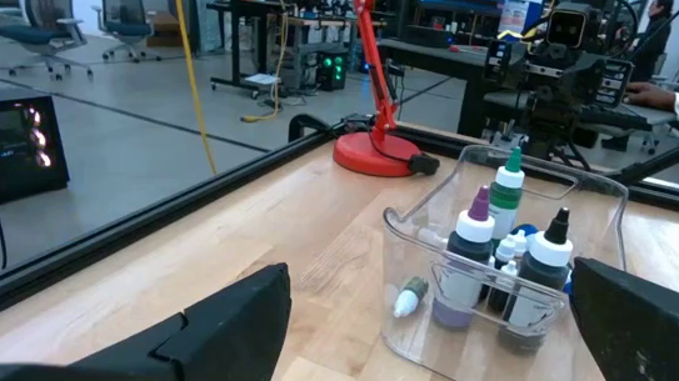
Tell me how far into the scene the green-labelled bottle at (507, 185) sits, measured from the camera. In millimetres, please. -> 399 mm
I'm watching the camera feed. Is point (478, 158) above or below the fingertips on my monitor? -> Above
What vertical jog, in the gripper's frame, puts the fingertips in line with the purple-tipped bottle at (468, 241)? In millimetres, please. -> 73 mm down
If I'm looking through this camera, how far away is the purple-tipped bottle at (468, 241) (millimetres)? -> 293 mm
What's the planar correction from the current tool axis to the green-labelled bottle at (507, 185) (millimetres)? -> 104 mm right / 67 mm down
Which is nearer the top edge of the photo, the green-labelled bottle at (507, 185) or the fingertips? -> The green-labelled bottle at (507, 185)
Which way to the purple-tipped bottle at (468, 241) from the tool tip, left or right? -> Right
